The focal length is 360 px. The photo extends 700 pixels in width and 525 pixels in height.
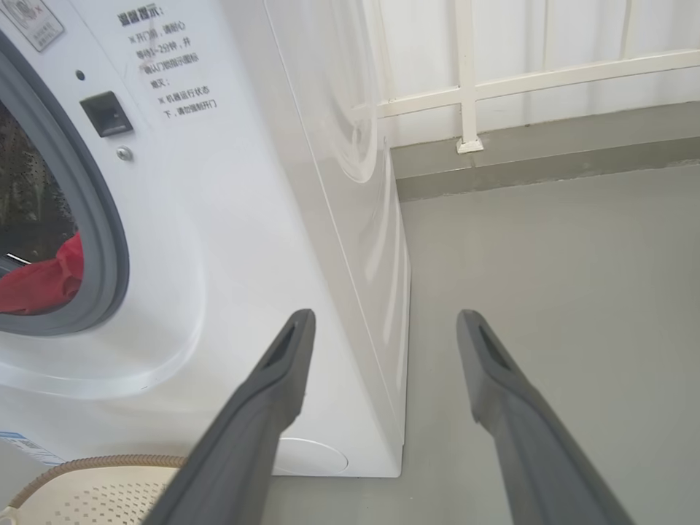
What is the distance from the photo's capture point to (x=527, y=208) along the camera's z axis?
2.636 feet

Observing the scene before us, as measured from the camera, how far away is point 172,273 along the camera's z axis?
27.5 centimetres

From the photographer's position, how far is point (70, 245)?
352 millimetres

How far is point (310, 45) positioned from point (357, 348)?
8.98 inches

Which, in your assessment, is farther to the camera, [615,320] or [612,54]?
[612,54]

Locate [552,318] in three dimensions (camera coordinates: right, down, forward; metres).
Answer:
(0.332, 0.092, 0.558)

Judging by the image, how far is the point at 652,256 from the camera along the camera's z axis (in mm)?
600

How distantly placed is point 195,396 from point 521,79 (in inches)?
36.68

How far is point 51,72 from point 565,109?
108.5 centimetres

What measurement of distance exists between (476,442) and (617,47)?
0.921m

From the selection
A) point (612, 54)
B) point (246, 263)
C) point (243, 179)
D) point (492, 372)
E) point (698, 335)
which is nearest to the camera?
point (492, 372)

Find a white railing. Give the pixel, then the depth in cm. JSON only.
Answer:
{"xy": [469, 72], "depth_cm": 81.8}

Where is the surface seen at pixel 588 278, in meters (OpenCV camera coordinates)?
(0.426, 0.030, 0.603)

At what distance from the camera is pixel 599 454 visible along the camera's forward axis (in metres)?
0.389

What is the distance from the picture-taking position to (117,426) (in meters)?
0.416

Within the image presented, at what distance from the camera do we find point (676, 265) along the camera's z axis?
570mm

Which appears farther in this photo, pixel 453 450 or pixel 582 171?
pixel 582 171

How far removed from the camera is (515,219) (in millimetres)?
786
